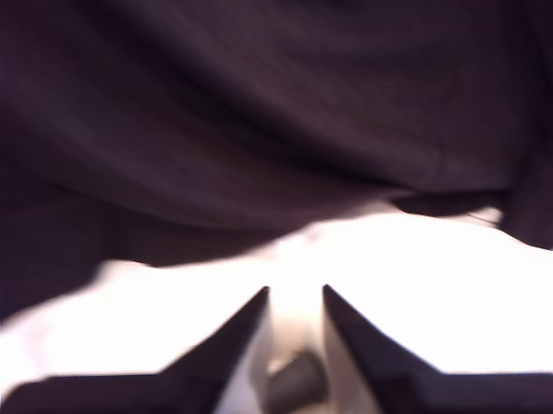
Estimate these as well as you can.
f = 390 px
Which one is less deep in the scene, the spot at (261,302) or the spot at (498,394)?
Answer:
The spot at (498,394)
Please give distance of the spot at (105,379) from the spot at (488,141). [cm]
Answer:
About 26.2 cm
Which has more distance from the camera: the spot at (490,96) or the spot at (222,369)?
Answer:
The spot at (490,96)
